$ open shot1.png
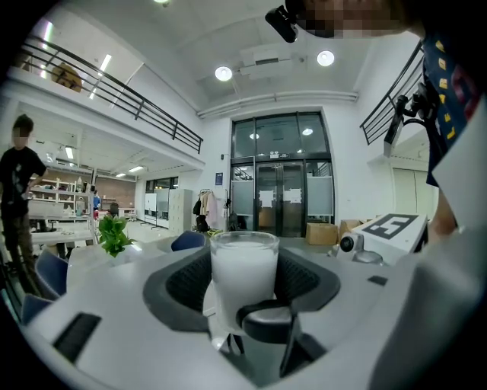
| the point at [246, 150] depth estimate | 13.5 ft |
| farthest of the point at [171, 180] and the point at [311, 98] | The point at [171, 180] |
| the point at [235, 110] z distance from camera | 12.6 ft |
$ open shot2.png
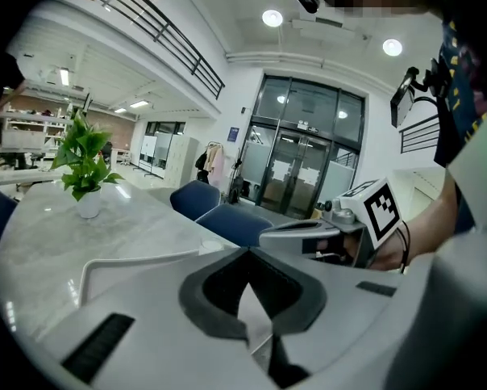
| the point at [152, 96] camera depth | 8.7 ft |
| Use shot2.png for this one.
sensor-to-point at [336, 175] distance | 9.7 ft |
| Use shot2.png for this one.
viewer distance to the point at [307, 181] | 10.6 ft |
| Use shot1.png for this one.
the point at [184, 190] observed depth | 12.9 ft |
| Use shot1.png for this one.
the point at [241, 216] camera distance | 12.9 ft |
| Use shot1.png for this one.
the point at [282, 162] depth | 12.0 ft |
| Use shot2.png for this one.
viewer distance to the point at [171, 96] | 8.7 ft |
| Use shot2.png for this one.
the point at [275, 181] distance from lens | 11.6 ft |
